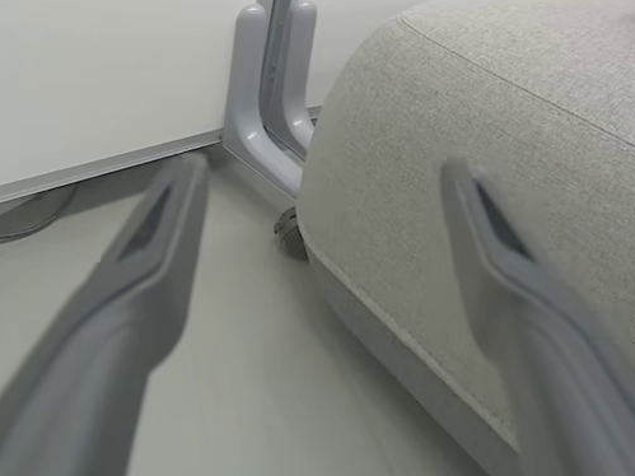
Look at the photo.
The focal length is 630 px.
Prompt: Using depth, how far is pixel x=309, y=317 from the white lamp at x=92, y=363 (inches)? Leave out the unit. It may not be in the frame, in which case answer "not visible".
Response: not visible

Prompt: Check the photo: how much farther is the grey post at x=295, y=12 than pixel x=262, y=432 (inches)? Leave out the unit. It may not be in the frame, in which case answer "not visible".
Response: 6.5

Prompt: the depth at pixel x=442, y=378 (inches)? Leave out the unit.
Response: 18.7

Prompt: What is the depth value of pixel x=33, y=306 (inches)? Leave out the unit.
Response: 24.1

